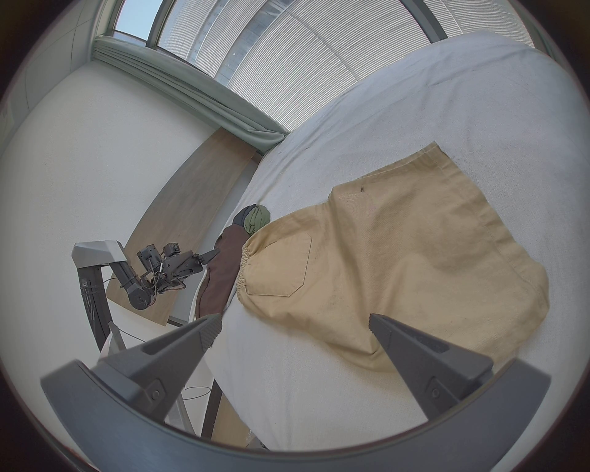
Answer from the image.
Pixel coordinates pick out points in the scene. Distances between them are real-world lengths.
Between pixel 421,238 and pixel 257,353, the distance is 319 millimeters.
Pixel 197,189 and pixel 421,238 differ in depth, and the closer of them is pixel 421,238.
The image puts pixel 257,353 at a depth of 252 millimeters.
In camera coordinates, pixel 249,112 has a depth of 1006 millimeters.
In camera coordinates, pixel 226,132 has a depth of 1167 millimeters.
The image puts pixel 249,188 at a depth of 993 millimeters.
